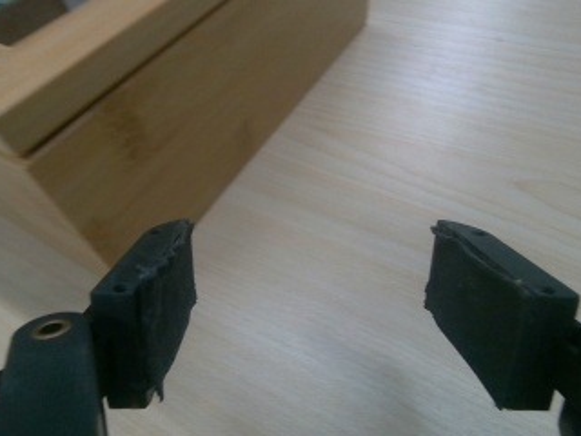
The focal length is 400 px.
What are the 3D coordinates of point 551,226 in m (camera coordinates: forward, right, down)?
(0.166, 0.107, 0.003)

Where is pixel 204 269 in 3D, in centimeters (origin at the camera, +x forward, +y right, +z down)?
(16.2, -3.6, 2.1)

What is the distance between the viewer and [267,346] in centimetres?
14.2

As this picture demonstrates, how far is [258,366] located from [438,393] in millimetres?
60

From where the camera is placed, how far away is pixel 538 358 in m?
0.069

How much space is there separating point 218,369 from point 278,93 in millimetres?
131

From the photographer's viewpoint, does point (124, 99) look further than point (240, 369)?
No

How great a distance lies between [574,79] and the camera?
0.222m

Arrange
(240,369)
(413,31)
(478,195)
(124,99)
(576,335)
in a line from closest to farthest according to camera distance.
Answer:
(576,335) → (124,99) → (240,369) → (478,195) → (413,31)

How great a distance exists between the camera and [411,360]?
0.137 meters

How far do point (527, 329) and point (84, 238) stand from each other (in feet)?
0.395

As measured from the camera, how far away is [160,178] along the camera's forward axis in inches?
5.67

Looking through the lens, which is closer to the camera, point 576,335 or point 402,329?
point 576,335

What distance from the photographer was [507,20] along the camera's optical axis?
26.1cm

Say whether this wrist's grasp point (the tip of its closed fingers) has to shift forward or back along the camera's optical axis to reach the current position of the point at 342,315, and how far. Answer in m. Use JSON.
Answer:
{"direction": "forward", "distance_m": 0.035}

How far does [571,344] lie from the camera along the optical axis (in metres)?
0.067

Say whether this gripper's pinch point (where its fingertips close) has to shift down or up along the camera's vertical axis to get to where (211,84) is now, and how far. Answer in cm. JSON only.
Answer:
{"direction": "up", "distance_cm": 5.7}

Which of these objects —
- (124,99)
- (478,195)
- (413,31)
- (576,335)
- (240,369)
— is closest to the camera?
(576,335)

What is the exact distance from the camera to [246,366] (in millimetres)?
138

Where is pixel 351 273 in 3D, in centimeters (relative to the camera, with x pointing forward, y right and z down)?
(15.8, 2.4, 2.2)

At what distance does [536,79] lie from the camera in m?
0.224

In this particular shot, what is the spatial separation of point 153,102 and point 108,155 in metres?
0.023

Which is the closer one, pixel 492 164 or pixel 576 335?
pixel 576 335

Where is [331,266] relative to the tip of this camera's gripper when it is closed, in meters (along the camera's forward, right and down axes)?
(0.047, 0.012, 0.013)

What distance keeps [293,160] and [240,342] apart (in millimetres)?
93

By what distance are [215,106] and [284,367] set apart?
10.2 centimetres

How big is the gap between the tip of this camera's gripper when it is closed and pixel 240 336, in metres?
0.054
